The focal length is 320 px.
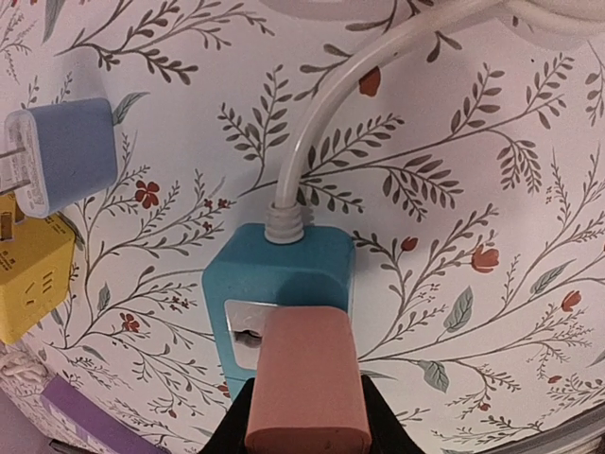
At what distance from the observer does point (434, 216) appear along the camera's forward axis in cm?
11.1

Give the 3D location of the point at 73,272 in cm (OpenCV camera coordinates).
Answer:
(-14.3, 3.0, 16.4)

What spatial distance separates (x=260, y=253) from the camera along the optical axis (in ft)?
0.333

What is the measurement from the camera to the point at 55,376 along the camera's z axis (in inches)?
9.11

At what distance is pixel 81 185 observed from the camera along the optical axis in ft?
0.354

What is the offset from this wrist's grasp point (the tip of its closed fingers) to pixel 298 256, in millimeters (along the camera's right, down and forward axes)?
(-3, -43, 7)

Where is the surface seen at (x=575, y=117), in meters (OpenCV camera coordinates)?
(0.099, -0.039, 0.085)

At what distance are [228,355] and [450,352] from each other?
9.9 cm

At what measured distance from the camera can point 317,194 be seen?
4.57 inches

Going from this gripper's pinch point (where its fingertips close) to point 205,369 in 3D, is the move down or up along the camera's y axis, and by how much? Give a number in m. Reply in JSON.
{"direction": "down", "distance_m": 0.031}

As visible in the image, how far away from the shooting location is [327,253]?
103mm

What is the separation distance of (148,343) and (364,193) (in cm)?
15.3

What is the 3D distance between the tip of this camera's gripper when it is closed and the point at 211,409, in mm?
133

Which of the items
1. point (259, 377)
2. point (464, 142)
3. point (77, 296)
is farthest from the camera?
point (77, 296)

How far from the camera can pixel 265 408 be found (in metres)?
0.063

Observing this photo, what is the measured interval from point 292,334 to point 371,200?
0.180 ft

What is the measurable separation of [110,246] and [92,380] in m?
0.165

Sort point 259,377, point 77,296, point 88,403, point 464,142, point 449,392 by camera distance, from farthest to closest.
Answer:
point 88,403 → point 77,296 → point 449,392 → point 464,142 → point 259,377

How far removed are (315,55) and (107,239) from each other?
0.133 meters

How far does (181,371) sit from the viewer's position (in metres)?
0.175

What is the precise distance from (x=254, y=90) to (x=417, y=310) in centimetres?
10.7

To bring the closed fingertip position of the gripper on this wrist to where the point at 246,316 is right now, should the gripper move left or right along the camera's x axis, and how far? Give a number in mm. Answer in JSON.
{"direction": "left", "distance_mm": 20}

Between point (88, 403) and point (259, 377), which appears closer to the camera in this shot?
point (259, 377)

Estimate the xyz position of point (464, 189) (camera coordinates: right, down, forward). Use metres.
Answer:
(0.057, -0.013, 0.105)

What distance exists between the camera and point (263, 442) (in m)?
0.059

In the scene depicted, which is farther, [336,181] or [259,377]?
[336,181]

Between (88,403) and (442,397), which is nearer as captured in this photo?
(442,397)
